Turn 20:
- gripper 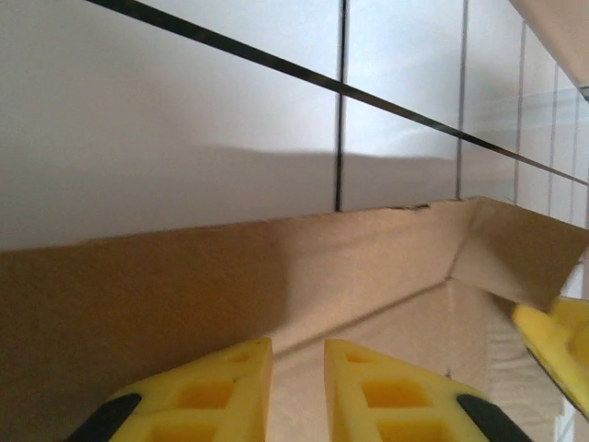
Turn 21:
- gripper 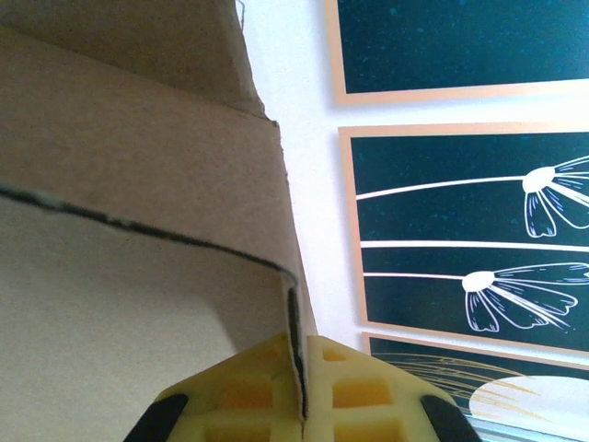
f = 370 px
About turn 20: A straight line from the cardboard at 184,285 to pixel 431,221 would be 4 inches long.
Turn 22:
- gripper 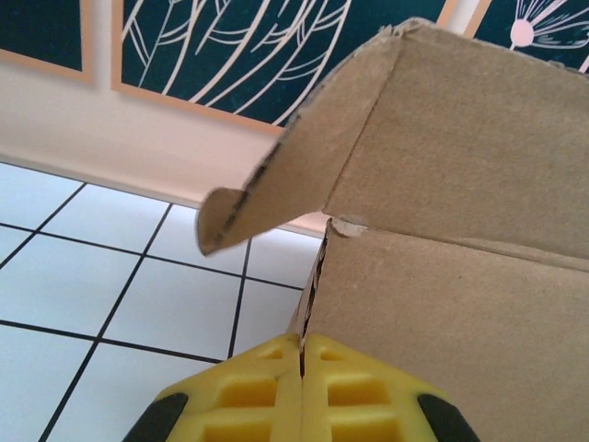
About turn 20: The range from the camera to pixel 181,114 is 3 inches.
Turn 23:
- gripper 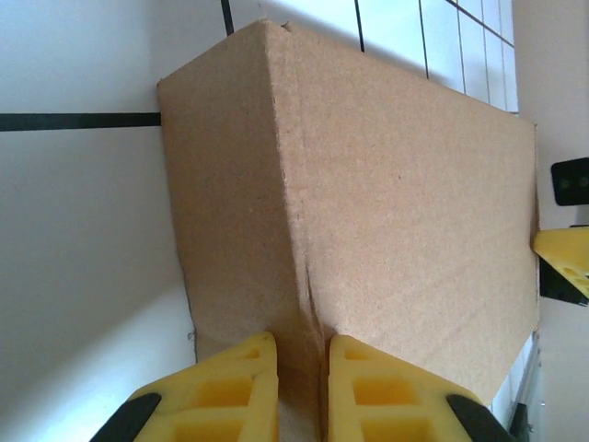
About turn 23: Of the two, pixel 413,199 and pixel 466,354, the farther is pixel 466,354.
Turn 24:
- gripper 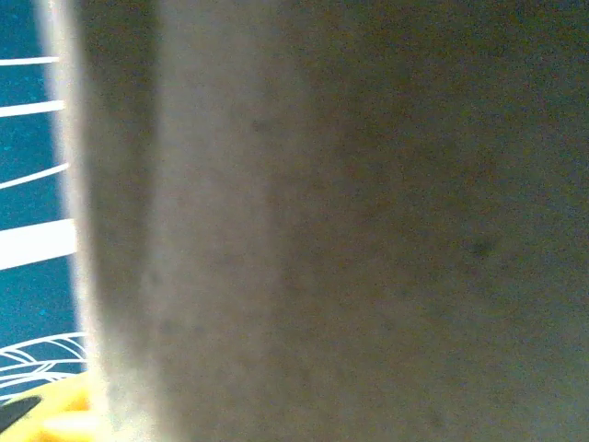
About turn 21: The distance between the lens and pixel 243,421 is 2 inches.
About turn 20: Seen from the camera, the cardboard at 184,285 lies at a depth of 3 inches.
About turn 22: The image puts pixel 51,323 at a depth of 11 inches.
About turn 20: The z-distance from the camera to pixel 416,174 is 7 inches.
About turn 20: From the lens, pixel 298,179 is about 5 inches away.
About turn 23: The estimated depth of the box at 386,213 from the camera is 5 inches.
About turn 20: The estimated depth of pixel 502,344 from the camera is 10 inches.
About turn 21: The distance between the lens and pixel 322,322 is 23 inches.
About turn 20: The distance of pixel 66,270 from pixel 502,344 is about 11 inches.
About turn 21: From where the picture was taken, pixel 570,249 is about 14 inches away.
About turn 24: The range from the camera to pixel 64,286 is 18 inches.
